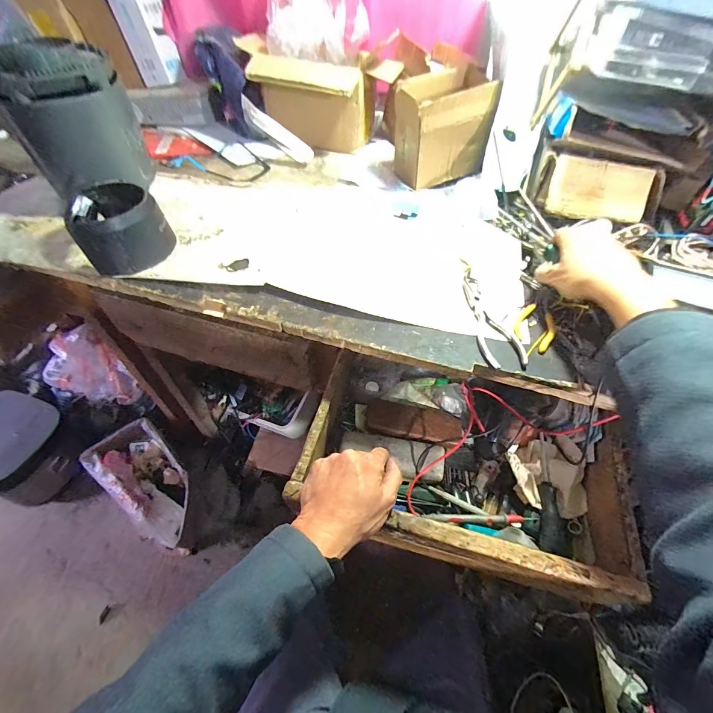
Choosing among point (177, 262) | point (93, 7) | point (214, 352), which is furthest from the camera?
point (93, 7)

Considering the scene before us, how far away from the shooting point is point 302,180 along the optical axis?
674mm

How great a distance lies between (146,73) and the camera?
0.726 m

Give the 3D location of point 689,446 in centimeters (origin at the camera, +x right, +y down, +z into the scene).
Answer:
(23.5, 6.4, 24.0)

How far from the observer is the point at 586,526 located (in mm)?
448

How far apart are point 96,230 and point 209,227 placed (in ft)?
0.560

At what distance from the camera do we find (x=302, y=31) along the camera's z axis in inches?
24.63

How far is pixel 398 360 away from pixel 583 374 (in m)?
0.224

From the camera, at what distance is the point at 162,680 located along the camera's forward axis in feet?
0.833

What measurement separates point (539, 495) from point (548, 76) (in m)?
0.765

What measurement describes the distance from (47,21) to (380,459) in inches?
43.95

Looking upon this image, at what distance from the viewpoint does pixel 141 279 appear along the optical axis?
0.488 metres

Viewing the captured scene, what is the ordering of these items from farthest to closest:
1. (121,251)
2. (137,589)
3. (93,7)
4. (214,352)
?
(137,589), (93,7), (214,352), (121,251)

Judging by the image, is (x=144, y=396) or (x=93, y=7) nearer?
(x=93, y=7)

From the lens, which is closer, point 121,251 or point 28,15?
point 121,251

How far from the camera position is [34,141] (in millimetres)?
478

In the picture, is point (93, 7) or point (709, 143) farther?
point (93, 7)

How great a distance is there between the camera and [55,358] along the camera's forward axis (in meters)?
1.106

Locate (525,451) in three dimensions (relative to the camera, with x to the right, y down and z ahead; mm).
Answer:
(251, 141, 506)

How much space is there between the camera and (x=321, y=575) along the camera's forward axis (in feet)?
1.038

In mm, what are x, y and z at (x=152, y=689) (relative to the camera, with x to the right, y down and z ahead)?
(-150, 245, 250)

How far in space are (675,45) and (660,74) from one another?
0.032m

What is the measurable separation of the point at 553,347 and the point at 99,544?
130.4 centimetres
